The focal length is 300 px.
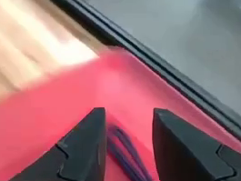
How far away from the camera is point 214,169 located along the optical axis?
6.6 centimetres

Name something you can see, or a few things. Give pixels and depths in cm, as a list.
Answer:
- pink bin (9, 139): 22.1 cm

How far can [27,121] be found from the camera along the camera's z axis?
22.3cm

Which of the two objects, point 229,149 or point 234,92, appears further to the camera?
point 234,92

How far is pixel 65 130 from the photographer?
0.885 ft

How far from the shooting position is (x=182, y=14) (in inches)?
89.35

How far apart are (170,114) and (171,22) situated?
213.6 centimetres

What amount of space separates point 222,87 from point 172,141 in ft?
5.896

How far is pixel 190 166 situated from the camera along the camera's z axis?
7.4 centimetres

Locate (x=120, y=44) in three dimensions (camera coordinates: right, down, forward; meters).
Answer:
(0.000, -0.054, 0.349)

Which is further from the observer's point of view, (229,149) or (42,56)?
(42,56)

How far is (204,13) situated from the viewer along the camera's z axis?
7.763 feet

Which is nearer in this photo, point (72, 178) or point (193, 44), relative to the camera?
point (72, 178)

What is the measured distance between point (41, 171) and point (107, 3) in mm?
2152

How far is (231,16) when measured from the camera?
8.002ft

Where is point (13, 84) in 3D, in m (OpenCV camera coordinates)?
(-0.105, -0.006, 0.284)

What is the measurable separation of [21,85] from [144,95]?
4.78 inches

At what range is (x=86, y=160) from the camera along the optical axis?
0.222ft
